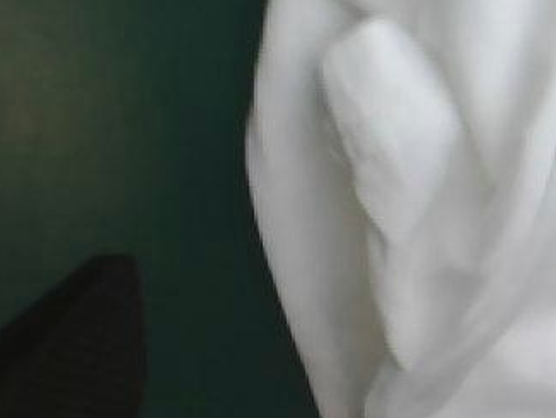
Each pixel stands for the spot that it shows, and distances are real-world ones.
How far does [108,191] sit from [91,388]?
11.1cm

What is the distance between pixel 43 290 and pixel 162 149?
0.049 metres

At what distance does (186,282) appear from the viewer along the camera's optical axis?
0.719ft

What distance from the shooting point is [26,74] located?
19.9 centimetres

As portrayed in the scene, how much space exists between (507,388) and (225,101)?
3.88 inches

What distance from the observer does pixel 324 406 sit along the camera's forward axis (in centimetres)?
22.1

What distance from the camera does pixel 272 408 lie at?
23.2 centimetres

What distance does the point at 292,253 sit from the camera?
0.206m

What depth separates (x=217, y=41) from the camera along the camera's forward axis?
192 millimetres

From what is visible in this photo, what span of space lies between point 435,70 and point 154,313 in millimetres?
94

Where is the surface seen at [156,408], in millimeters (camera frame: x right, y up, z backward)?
(-31, -51, -233)

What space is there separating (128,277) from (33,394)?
2.8 cm

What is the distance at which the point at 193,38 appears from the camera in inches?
7.54

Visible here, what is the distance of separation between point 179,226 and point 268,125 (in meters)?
0.037

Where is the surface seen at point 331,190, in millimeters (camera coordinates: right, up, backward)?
(12, 4, -197)

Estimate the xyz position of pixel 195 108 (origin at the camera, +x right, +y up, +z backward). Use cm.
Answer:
(-1.9, 2.4, -19.9)

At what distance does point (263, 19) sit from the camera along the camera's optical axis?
189 mm

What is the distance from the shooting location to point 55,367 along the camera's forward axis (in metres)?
0.096
